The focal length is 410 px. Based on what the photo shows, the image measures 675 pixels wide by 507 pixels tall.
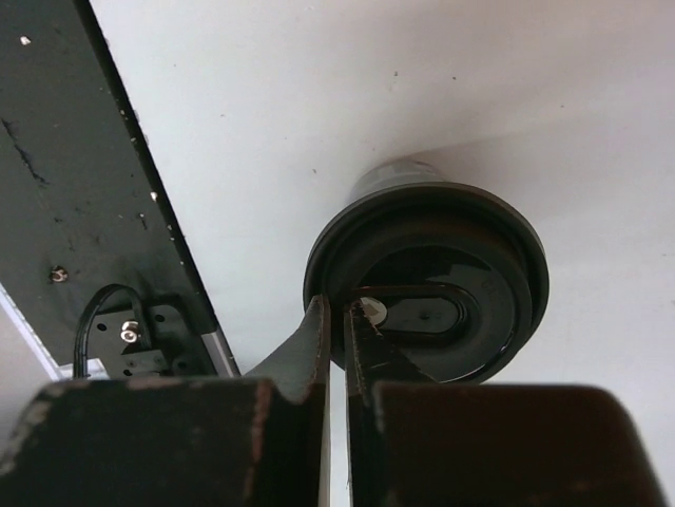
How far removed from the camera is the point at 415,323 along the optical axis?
0.521ft

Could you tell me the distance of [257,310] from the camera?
0.269 meters

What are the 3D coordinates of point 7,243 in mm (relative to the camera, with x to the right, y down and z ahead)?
(-198, -8, 241)

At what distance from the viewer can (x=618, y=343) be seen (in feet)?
0.930

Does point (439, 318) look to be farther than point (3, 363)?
No

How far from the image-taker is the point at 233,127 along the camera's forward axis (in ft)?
0.707

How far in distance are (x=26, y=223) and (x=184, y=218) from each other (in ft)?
0.297

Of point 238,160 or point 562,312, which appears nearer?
point 238,160

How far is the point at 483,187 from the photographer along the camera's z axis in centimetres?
23.1

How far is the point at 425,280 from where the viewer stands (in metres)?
0.150

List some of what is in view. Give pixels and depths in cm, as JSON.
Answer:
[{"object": "takeout coffee", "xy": [443, 269], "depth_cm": 14.7}]

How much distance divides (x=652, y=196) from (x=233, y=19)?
0.245 m

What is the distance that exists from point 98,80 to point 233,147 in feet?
0.235

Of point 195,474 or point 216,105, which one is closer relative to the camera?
point 195,474

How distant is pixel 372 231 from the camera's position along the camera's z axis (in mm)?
143

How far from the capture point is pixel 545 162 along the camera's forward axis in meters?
0.224

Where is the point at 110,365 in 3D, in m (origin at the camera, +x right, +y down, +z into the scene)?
(-0.164, 0.077, 0.289)

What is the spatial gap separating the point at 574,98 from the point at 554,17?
41 millimetres
